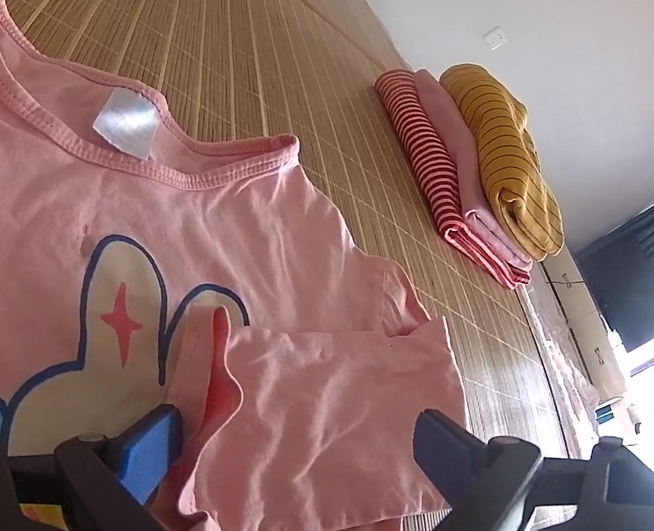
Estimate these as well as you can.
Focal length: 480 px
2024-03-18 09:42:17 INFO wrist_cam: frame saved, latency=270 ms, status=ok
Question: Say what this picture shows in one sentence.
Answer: A gripper is over a partly folded pink shirt on a slatted mat, with three folded fabric items lying in a row beyond it.

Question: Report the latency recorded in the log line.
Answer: 270 ms

Question: Tell me the distance between the camera and the bamboo mat at x=238, y=30. Tell me briefly.
Answer: Somewhere near 0.379 m.

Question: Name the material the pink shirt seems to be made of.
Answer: Soft knit fabric, probably cotton

Question: Which sits closer to the camera, the surface at x=408, y=488 or the surface at x=645, y=442, in this frame? Answer in a sentence.
Answer: The nearer one is the surface at x=408, y=488.

Question: what depth is the surface at x=288, y=274 at
Tell me briefly.
Answer: Roughly 0.245 m.

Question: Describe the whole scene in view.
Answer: A pink shirt with a cartoon design lies on a slatted, bamboo-like mat, with one sleeve folded across its front and two dark gripper jaws at the bottom of the view. Farther back on the mat are three folded garments or cloths: one red and white striped, one plain pink and one mustard yellow with dark stripes. Behind them are a pale wall and some cream-coloured furniture.

Question: Please report the distance between the lens and the surface at x=316, y=66. Answer in a sentence.
Answer: The surface at x=316, y=66 sits about 0.476 m away.

